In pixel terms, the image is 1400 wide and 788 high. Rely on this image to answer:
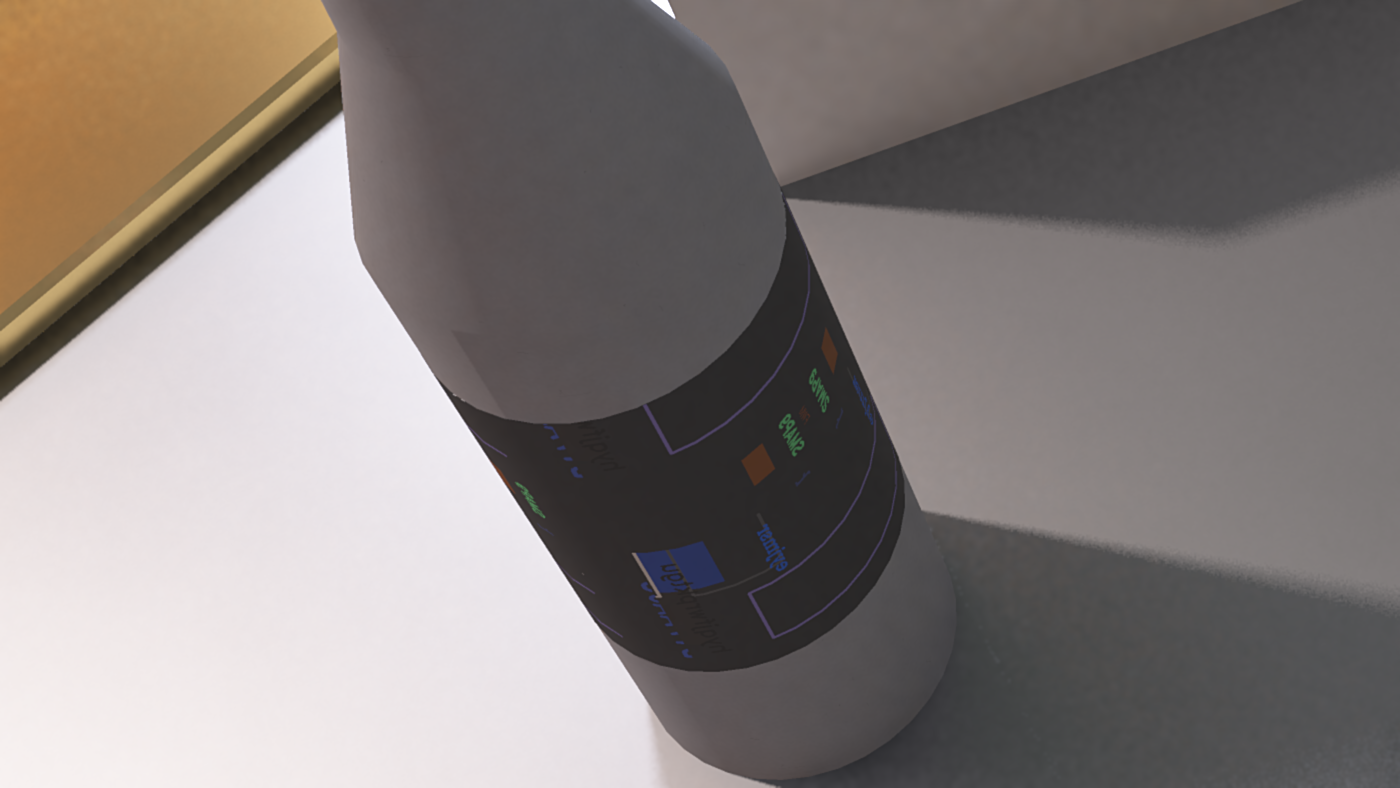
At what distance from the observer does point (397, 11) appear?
35.4cm

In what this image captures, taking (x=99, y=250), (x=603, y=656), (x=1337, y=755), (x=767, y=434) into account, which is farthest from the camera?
(x=99, y=250)

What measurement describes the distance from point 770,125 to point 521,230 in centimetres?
18.8

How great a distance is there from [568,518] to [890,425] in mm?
116

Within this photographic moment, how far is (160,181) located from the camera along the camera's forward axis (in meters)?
0.610

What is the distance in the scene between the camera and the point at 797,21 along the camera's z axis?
1.758 feet

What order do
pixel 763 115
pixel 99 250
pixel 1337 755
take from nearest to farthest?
pixel 1337 755 < pixel 763 115 < pixel 99 250

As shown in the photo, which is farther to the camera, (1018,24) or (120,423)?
(120,423)

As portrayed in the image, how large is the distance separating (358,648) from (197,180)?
0.132m

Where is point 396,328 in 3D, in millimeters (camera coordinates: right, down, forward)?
(-64, -14, 581)

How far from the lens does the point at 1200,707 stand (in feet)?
1.560

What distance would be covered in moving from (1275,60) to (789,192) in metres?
0.101

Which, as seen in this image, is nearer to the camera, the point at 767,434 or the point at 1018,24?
the point at 767,434

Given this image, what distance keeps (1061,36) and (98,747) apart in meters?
0.236

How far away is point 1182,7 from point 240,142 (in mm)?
210

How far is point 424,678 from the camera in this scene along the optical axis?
1.731 feet

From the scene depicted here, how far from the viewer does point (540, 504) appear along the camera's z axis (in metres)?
0.429

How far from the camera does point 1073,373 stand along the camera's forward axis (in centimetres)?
52.3

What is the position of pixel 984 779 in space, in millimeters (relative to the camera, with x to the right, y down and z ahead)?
(49, 67, 480)

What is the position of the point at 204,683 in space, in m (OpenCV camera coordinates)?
(-0.097, 0.057, 0.543)

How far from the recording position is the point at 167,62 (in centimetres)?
63.1

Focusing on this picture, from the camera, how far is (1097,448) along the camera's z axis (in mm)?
512
